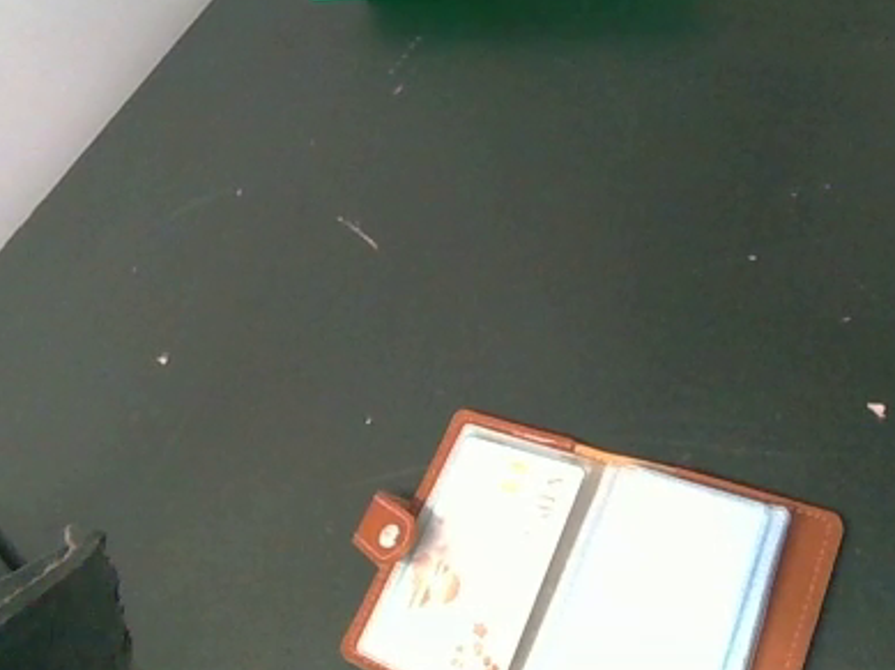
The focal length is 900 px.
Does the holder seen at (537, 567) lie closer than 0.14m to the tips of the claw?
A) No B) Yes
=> A) No
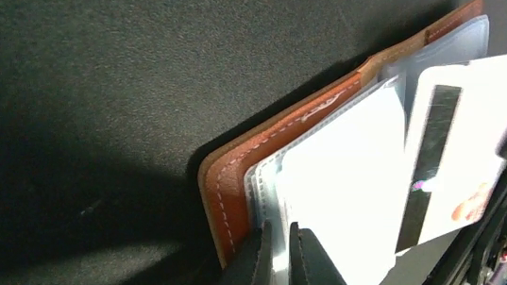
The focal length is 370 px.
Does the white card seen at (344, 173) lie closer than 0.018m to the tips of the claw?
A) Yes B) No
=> B) No
